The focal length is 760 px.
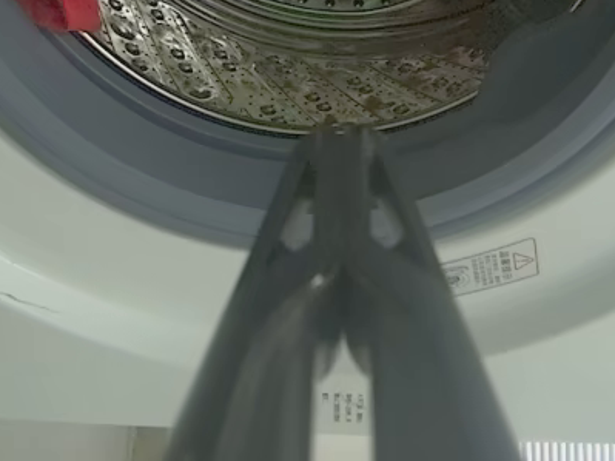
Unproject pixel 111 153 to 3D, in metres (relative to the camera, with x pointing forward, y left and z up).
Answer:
(0.372, 0.095, 0.037)

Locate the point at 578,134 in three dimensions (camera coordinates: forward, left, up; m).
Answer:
(0.335, -0.122, 0.042)

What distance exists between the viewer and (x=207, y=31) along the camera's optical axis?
70.3 centimetres

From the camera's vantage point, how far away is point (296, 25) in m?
0.75

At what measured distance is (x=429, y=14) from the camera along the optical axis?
734 mm

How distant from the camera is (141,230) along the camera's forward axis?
1.327 ft

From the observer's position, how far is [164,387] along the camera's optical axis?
1.489 ft

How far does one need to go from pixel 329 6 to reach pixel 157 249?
1.345 ft

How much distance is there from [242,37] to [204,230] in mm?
370

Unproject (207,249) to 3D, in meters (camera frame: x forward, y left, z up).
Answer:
(0.408, 0.052, -0.009)

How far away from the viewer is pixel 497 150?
1.189 feet

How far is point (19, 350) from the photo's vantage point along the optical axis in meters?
0.44

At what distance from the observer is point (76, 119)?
0.37m

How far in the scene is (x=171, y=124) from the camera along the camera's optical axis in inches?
16.09
